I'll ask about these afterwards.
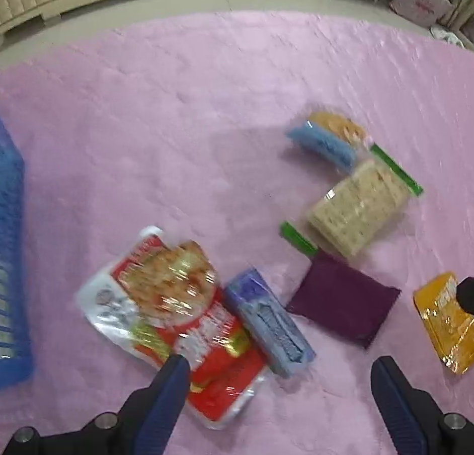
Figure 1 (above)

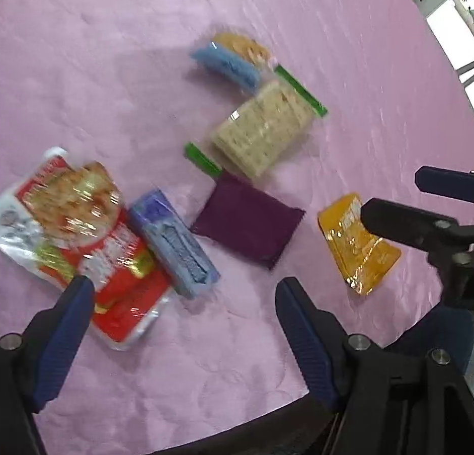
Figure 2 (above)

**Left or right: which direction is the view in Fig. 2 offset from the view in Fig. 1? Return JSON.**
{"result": "right"}

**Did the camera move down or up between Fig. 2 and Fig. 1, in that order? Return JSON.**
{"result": "up"}

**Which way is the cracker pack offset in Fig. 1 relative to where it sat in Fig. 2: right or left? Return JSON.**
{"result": "right"}

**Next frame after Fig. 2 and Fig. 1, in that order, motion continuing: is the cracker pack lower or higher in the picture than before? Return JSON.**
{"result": "lower"}

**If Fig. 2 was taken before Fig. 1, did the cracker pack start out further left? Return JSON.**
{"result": "yes"}

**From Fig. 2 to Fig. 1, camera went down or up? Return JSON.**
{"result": "up"}

